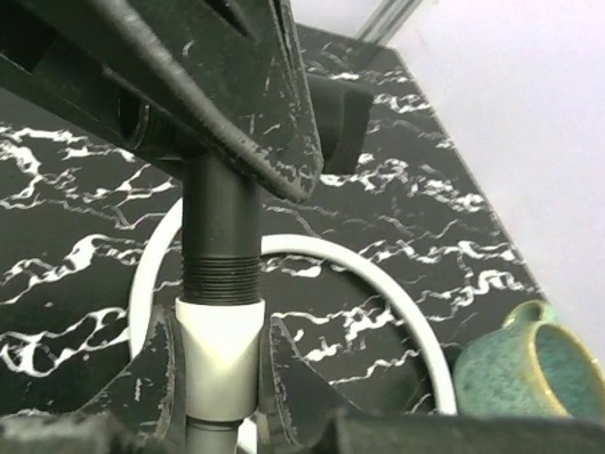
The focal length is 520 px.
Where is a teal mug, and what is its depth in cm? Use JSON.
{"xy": [531, 368], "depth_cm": 37.7}
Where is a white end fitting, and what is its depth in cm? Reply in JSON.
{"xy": [220, 334], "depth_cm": 12.2}
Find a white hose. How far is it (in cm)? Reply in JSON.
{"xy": [300, 245], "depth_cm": 43.5}
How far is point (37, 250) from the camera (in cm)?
33.0
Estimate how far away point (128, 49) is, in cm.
9.1
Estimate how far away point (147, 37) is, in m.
0.091
